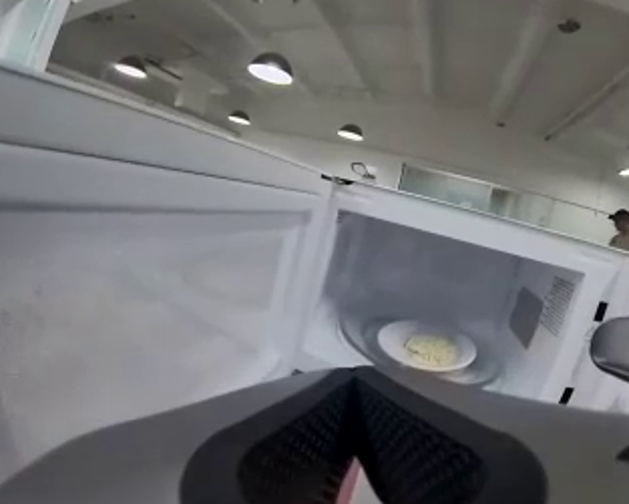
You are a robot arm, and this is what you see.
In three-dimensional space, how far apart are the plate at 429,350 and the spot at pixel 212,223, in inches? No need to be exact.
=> 13 inches
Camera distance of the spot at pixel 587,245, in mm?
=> 238 millimetres
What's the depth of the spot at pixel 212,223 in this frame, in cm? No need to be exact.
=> 17 centimetres
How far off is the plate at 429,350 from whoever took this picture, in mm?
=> 389 millimetres
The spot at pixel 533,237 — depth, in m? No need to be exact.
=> 0.26 metres
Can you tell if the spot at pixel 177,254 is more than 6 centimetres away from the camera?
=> yes
